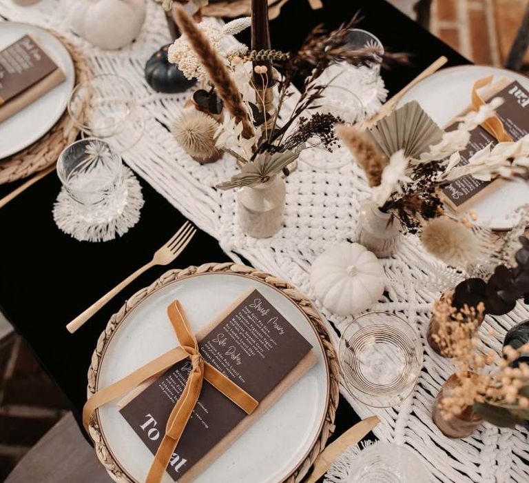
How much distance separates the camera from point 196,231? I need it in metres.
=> 1.181 metres.
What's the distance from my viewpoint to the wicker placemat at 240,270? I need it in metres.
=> 1.116 metres.
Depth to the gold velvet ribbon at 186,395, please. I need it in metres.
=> 1.012 metres.
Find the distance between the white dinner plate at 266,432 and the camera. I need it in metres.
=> 1.026 metres.
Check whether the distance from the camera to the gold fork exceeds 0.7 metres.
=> Yes.
